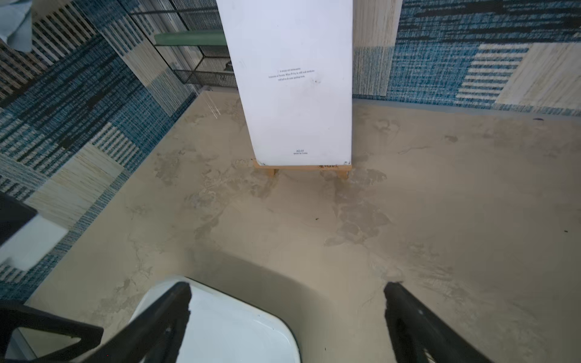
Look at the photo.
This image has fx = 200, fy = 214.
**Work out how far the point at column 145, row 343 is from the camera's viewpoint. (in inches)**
2.6 in

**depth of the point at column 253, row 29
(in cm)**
27.8 cm

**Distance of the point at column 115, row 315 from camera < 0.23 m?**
no

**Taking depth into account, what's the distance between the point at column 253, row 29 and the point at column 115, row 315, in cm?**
51.7 cm

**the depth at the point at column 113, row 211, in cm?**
52.1 cm

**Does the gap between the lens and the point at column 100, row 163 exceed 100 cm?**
no

